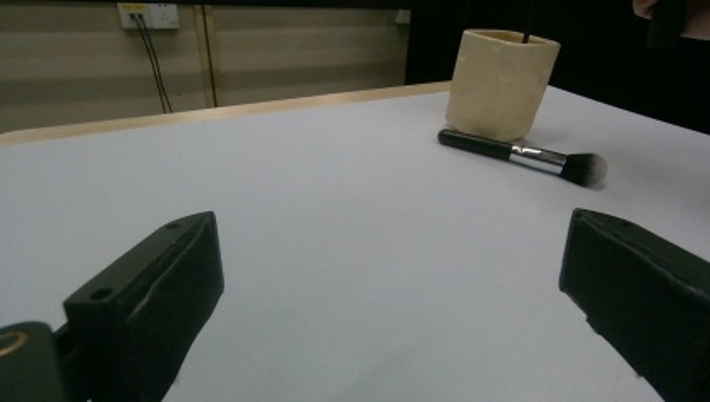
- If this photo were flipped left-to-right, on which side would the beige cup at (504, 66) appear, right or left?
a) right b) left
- b) left
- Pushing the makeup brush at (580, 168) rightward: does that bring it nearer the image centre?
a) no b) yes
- a) no
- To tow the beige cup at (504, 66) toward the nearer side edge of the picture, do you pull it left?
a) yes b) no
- b) no
